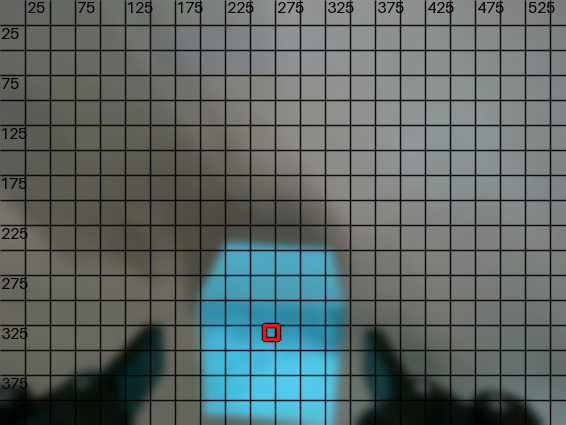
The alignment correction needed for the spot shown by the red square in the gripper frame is 0.5 cm right and 2.1 cm up.
